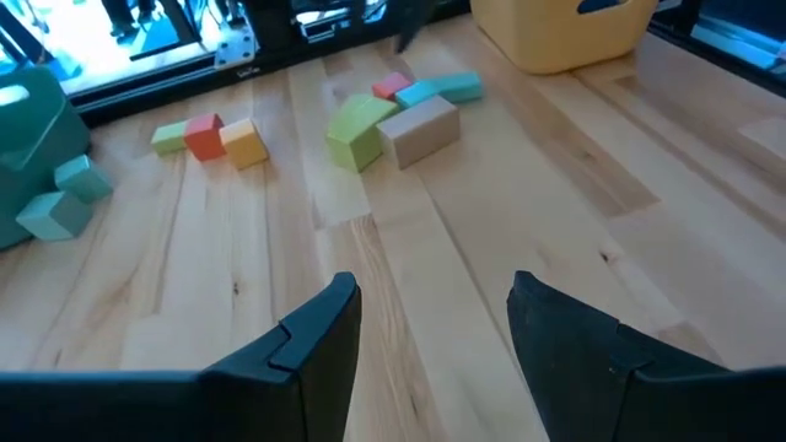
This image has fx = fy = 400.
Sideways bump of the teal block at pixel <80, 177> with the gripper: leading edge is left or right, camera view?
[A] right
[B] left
[B] left
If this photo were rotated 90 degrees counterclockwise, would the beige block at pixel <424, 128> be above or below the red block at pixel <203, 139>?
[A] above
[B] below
[A] above
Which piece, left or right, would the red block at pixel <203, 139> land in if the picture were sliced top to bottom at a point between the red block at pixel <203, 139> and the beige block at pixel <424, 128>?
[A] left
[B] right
[A] left
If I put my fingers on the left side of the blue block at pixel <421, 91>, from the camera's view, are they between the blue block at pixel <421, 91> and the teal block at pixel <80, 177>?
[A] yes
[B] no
[A] yes
